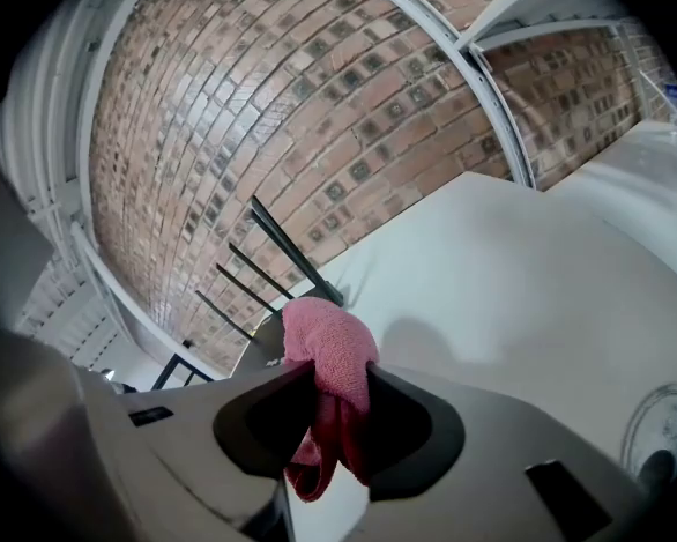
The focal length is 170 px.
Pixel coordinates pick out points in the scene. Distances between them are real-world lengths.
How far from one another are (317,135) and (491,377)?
1.691ft

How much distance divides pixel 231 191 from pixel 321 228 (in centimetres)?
31.3

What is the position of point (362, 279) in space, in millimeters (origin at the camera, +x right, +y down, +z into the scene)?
(45, 16, 330)

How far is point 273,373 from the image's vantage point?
7.8 cm

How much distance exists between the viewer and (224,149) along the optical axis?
400mm

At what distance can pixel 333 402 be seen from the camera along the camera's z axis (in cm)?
8.1

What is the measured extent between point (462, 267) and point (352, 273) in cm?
22.8

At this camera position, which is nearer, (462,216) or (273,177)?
(462,216)

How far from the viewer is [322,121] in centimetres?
34.1

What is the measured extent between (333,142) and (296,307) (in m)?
0.417

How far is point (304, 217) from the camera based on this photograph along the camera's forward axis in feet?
1.606

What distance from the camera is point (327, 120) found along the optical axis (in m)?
0.338

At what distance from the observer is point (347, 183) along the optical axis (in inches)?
16.42

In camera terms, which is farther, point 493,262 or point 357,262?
point 357,262

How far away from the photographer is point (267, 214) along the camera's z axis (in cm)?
21.9

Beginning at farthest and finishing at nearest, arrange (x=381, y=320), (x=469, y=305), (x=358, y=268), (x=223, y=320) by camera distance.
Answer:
1. (x=223, y=320)
2. (x=358, y=268)
3. (x=381, y=320)
4. (x=469, y=305)

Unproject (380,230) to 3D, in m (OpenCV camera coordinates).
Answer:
(0.111, -0.107, 0.445)

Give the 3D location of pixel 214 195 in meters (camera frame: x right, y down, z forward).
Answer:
(-0.415, -0.251, 0.488)

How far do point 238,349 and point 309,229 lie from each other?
43.84 inches

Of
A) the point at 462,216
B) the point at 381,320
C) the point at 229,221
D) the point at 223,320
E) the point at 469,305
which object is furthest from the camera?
the point at 223,320

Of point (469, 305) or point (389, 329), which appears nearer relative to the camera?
point (469, 305)

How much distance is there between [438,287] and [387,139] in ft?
1.186

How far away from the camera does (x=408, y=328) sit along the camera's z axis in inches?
6.99
